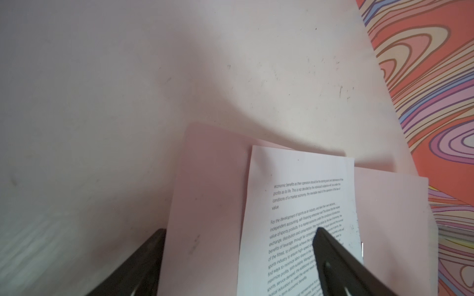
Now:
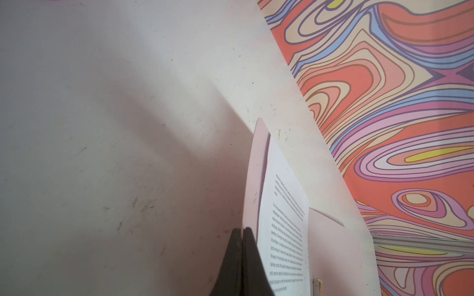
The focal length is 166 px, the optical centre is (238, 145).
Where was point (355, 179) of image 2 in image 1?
[428, 158]
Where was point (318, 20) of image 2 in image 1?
out of view
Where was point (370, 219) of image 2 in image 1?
[439, 207]
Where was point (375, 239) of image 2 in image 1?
[441, 230]
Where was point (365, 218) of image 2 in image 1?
[433, 205]
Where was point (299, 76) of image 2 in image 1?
[372, 23]
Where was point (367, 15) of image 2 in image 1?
out of view
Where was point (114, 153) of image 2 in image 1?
[191, 85]
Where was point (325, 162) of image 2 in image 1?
[391, 133]
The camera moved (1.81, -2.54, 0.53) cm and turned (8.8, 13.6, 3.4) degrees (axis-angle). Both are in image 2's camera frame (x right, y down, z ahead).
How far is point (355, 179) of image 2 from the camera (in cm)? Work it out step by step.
In image 1: (428, 158)
Lens distortion: small
With the camera's turn undone = (428, 158) rotated by (-8.8, -13.6, -3.4) degrees = (358, 171)
Disparity in y = 171 − 179 = -8 px, too small to triangulate
Estimated depth ≈ 62.8 cm
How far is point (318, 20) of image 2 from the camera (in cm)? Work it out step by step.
In image 1: out of view, so can't triangulate
Estimated depth ≈ 37.5 cm
